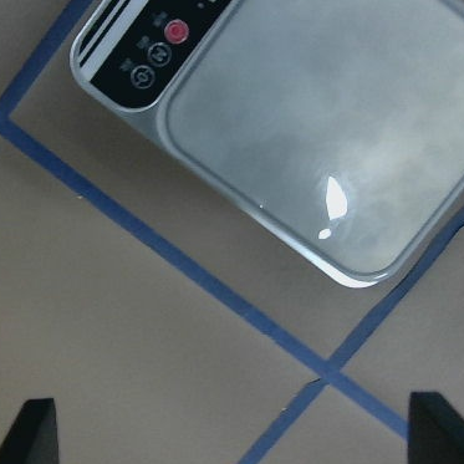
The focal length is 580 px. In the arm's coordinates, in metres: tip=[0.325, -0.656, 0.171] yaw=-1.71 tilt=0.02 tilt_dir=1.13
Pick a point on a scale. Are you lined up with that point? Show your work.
Scale: at (268, 40)
Spot straight below the gripper: (213, 269)
Error right in the picture: about 0.027 m
Error up in the picture: about 0.121 m
Picture right, in the arm's axes = (cos(yaw), sin(yaw)) = (cos(-1.71), sin(-1.71)) = (-0.139, -0.990)
Picture up, in the arm's axes = (-sin(yaw), cos(yaw)) = (0.990, -0.139)
Move = error right * picture right + error up * picture up = 0.027 * (-0.139, -0.990) + 0.121 * (0.990, -0.139) = (0.116, -0.044) m
New position = tip + move = (0.325, -0.656) + (0.116, -0.044) = (0.441, -0.700) m
Length of the move = sqrt(0.116^2 + (-0.044)^2) = 0.124 m
Lined up (within 0.02 m)? 0.124 >= 0.02, so no
